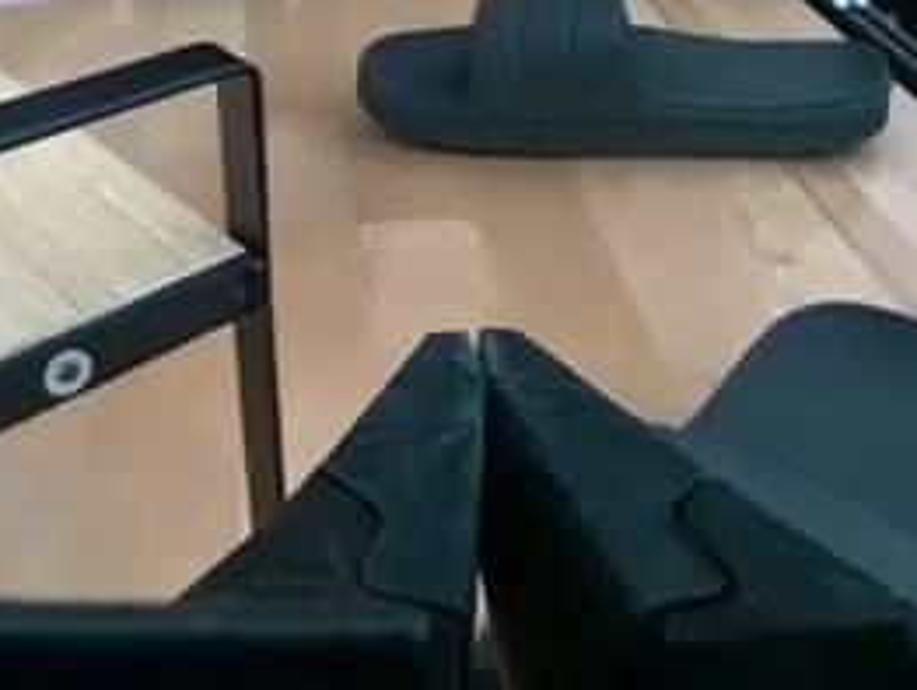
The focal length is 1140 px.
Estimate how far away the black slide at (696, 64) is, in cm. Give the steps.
Actual span ≈ 23.4 cm
Edges: (362, 64), (883, 64)
Span in pixels = 883 - 362 = 521 px
Distance = focal length × actual span / span in pixels = 1140 × 23.4 / 521 = 51.2 cm
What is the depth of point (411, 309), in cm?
41.2
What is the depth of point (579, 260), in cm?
43.6
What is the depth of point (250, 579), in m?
0.061
